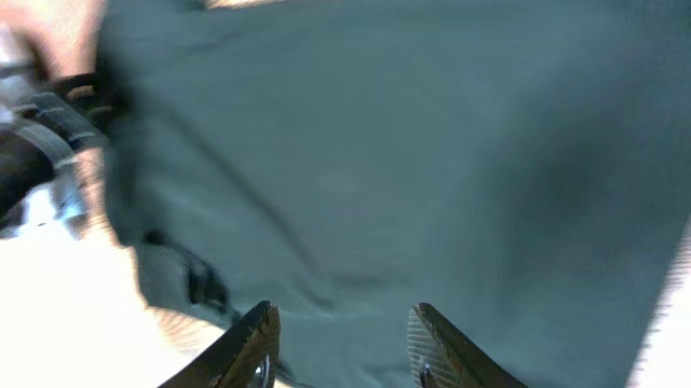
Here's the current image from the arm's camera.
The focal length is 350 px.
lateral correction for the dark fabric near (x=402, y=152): Right
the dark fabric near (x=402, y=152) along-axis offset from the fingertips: 18.9 cm
